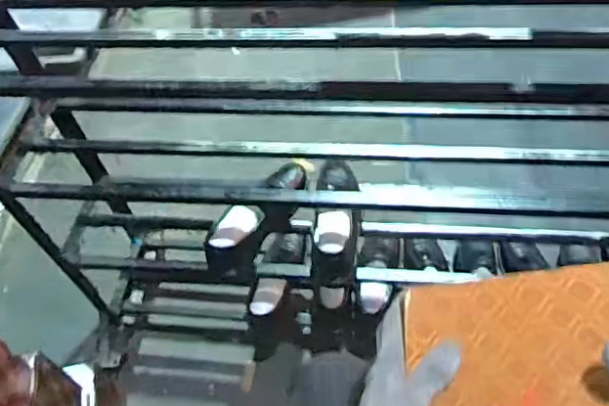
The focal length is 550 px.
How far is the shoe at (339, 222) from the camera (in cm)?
105.2
